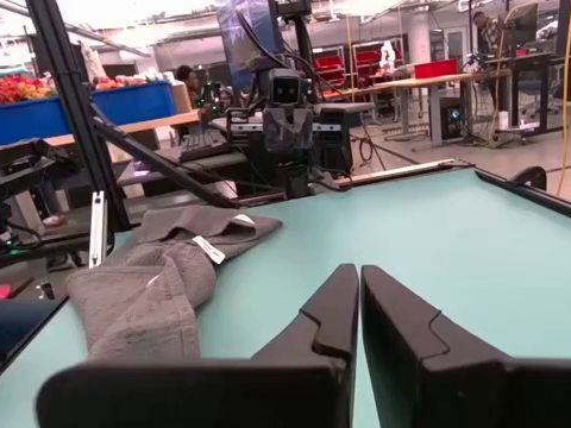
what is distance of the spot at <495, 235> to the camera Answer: 47.6cm.
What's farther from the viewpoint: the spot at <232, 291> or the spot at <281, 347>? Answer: The spot at <232, 291>.
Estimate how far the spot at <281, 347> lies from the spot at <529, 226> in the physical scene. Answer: 53.1cm.
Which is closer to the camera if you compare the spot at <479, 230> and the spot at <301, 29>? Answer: The spot at <479, 230>.
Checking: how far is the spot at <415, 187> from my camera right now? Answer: 71.1cm.
